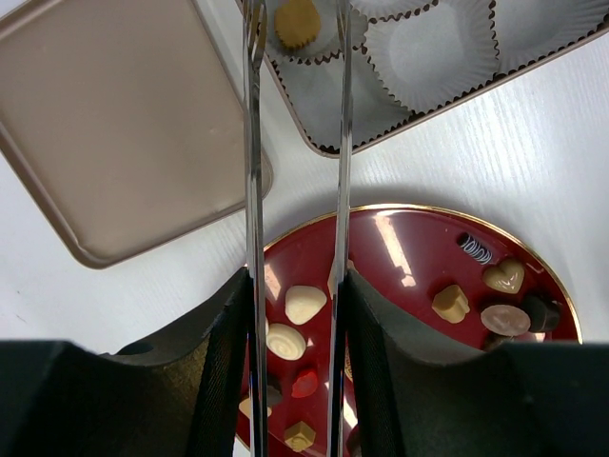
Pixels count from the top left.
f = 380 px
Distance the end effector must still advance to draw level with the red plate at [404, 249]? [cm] 9.2 cm.
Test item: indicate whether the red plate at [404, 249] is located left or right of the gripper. Right.
